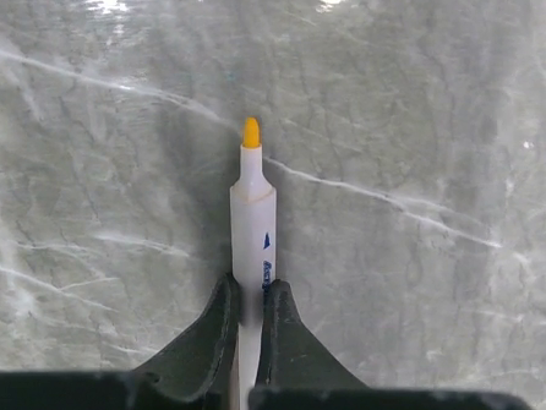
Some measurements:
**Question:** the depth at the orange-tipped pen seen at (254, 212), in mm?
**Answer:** 130

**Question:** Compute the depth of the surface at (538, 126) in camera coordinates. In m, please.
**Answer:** 0.134

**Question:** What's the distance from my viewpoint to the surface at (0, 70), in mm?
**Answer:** 116

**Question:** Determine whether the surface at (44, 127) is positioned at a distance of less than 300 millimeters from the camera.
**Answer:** Yes

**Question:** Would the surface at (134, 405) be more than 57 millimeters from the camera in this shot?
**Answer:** No

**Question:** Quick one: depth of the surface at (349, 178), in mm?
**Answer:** 137

